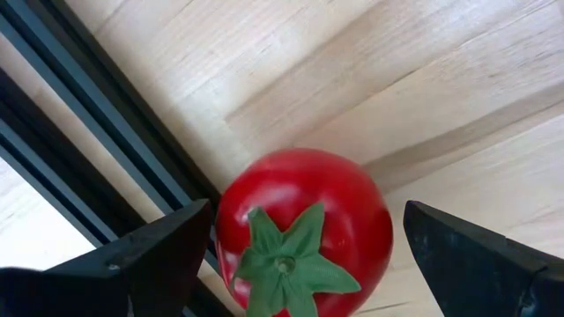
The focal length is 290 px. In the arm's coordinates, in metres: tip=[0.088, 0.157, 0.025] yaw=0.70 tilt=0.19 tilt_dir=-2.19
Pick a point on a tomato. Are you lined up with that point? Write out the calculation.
Tomato: pixel (303, 231)
Going straight down, the gripper lands at: (311, 211)
Offset right in the picture: about 0.000 m
Offset up in the picture: about 0.006 m, ignoring height (the point only appears below the landing spot because of the viewpoint)
Picture right, in the arm's axes = (cos(yaw), sin(yaw)) = (cos(0.70), sin(0.70)) = (0.765, 0.644)
Picture up, in the arm's axes = (-sin(yaw), cos(yaw)) = (-0.644, 0.765)
Move = offset right * picture right + offset up * picture up = 0.000 * (0.765, 0.644) + 0.006 * (-0.644, 0.765) = (-0.004, 0.005) m
Target = tip + move = (0.088, 0.157) + (-0.004, 0.005) = (0.084, 0.162) m
Distance to move = sqrt((-0.004)^2 + 0.005^2) = 0.006 m
Lined up (within 0.02 m)? 0.006 < 0.02, so yes
